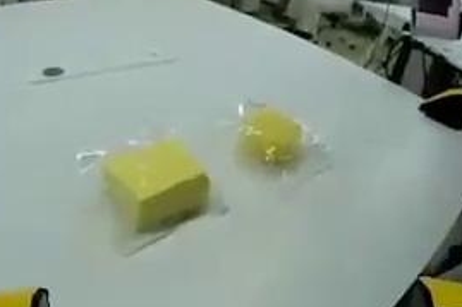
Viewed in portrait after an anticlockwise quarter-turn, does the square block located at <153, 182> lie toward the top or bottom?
bottom

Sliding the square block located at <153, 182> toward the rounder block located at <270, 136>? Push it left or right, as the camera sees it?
right

